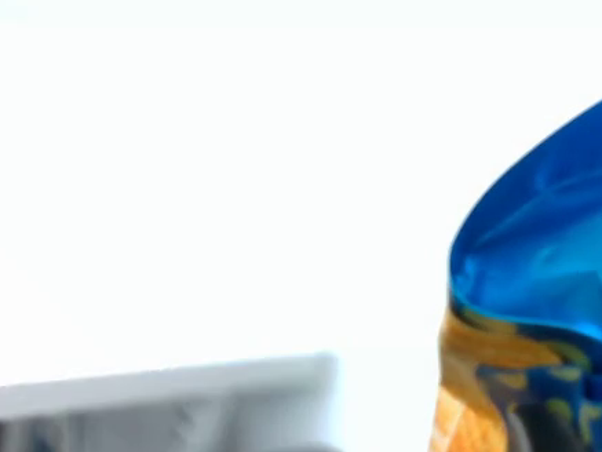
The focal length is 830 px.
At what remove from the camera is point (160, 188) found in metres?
0.841

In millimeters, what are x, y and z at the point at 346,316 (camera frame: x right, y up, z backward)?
(38, -76, -704)

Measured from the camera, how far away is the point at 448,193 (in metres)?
0.608

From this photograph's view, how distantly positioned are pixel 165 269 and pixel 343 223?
6.93 inches

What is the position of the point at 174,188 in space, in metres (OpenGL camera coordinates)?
(-0.125, 0.037, -0.832)

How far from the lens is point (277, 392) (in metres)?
0.775

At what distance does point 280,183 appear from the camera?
74.2 centimetres

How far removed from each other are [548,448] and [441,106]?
1.732ft

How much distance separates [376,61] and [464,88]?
3.36 inches

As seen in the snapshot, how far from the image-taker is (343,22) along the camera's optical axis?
2.174 feet

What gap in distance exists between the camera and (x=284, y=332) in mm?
743

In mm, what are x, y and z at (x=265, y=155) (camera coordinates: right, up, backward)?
(-32, 63, -749)

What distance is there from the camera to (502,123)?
56.8cm

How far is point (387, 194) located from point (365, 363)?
0.144 m

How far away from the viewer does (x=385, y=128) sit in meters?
0.648

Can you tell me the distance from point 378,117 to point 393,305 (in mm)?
149

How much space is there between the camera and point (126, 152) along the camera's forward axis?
33.46 inches

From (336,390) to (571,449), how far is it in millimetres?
634
